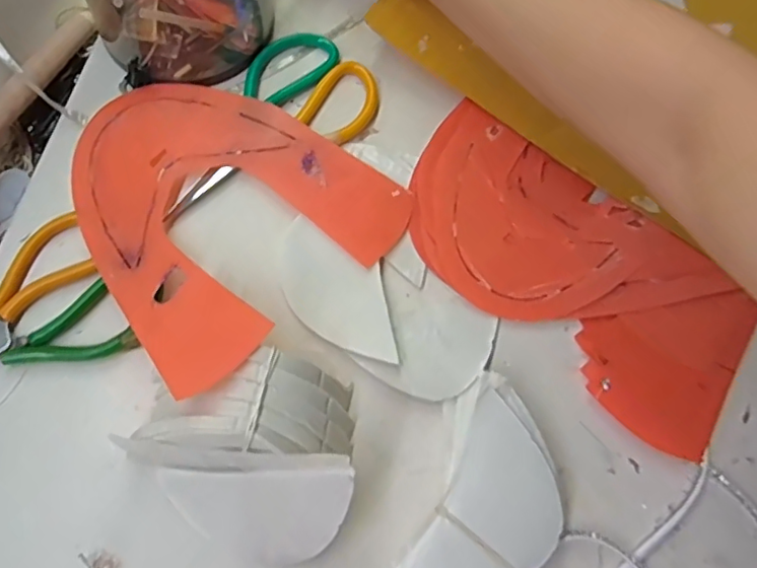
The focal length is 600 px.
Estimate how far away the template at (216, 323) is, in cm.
40.7
